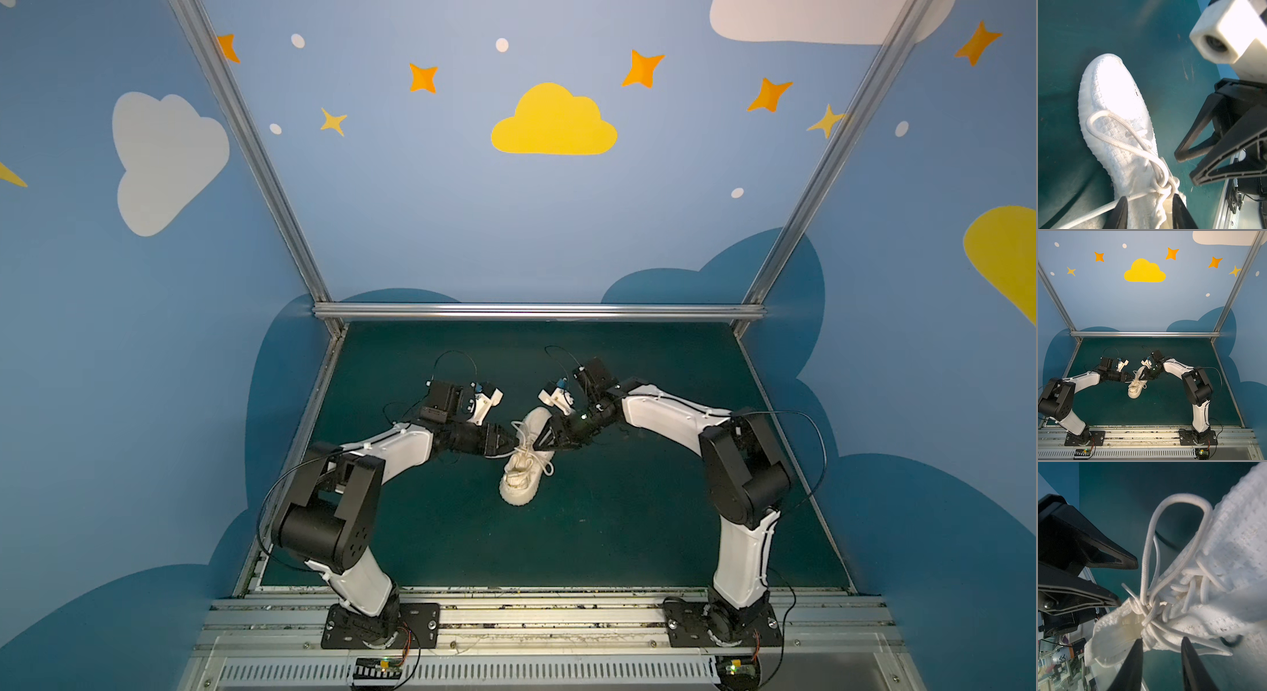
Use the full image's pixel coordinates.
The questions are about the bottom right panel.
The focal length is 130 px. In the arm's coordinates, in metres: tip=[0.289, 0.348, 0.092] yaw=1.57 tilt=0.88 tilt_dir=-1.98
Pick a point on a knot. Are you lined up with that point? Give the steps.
Knot: at (1148, 611)
Where the gripper would land, going straight down: (1191, 622)
Offset right in the picture ≈ -0.018 m
Offset up in the picture ≈ 0.015 m
Picture right, in the arm's axes = (cos(yaw), sin(yaw)) = (cos(1.57), sin(1.57)) = (0.001, 1.000)
Picture up, in the arm's axes = (-sin(yaw), cos(yaw)) = (-1.000, 0.001)
Move = offset right · picture right + offset up · picture up = -0.018 · (0.001, 1.000) + 0.015 · (-1.000, 0.001) = (-0.015, -0.018) m
New position = tip + move = (0.289, 0.348) + (-0.015, -0.018) = (0.274, 0.330) m
Length of the move = √((-0.015)² + (-0.018)²) = 0.023 m
Lined up (within 0.02 m)? 0.023 ≥ 0.02, so no
